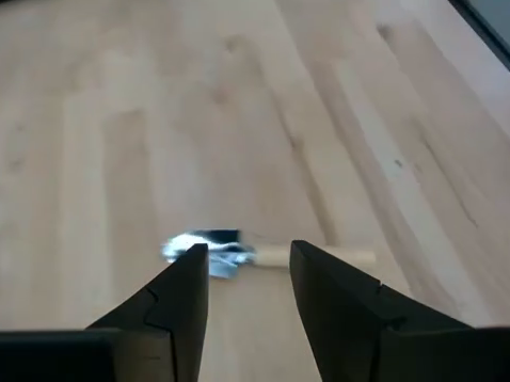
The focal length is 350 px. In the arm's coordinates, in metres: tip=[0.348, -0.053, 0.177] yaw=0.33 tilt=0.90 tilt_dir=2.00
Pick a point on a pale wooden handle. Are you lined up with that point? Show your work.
Pale wooden handle: at (271, 254)
Where the gripper would land if lowered straight down: (256, 340)
Error right in the picture ≈ 0.016 m
Error up in the picture ≈ 0.065 m
Picture right, in the arm's axes = (cos(yaw), sin(yaw)) = (cos(0.33), sin(0.33)) = (0.946, 0.324)
Picture up, in the arm's axes = (-sin(yaw), cos(yaw)) = (-0.324, 0.946)
Move = error right × picture right + error up × picture up = 0.016 × (0.946, 0.324) + 0.065 × (-0.324, 0.946) = (-0.006, 0.067) m
Target = tip + move = (0.348, -0.053) + (-0.006, 0.067) = (0.342, 0.014) m
Length of the move = √((-0.006)² + 0.067²) = 0.067 m
Lined up (within 0.02 m)? 0.067 ≥ 0.02, so no
